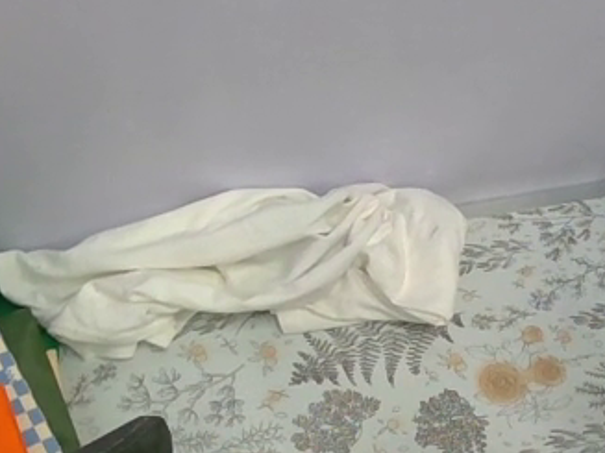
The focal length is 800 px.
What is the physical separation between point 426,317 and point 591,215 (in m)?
0.226

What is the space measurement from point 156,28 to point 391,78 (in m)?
0.186

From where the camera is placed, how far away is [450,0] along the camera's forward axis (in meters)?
0.613

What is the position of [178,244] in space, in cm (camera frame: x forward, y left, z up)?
(67.1, 9.8, -1.7)

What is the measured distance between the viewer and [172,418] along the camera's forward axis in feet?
2.047

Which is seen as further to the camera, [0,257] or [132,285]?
[0,257]

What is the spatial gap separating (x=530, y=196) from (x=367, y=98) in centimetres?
21.3

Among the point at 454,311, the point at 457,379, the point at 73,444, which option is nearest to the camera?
the point at 73,444

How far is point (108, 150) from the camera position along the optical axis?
0.653 metres

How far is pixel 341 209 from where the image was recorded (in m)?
0.684

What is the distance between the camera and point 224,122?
0.657 m

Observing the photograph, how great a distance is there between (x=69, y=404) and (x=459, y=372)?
31.1 centimetres

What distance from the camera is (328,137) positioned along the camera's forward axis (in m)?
0.688

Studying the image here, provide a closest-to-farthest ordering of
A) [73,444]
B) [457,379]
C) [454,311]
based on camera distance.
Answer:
[73,444] < [457,379] < [454,311]

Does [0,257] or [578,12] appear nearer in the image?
[578,12]

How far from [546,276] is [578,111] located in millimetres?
156

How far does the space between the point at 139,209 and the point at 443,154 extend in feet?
0.888

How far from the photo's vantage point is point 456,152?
0.728 m

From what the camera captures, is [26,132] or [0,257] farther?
[0,257]

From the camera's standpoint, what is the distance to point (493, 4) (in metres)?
0.624

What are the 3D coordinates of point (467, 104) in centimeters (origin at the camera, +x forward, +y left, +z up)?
(69.0, -14.4, 10.4)

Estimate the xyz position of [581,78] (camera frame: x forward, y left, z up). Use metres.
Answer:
(0.694, -0.247, 0.131)

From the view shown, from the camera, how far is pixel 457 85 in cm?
67.4
